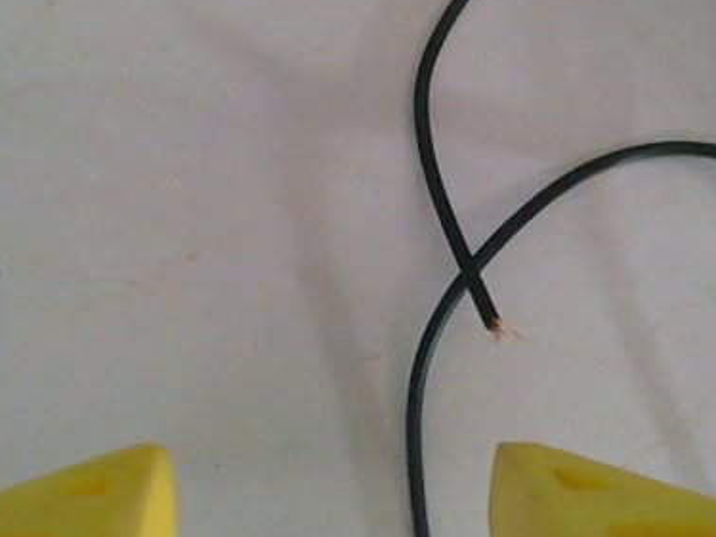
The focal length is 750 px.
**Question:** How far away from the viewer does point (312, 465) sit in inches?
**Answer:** 6.0 inches

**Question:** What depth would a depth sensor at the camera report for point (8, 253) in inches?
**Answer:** 6.0 inches

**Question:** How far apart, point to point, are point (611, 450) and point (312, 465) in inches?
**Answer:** 2.4 inches

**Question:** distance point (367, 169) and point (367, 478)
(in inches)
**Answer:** 2.5 inches

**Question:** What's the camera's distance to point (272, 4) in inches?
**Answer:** 6.3 inches

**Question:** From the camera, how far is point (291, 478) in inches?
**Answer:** 6.0 inches

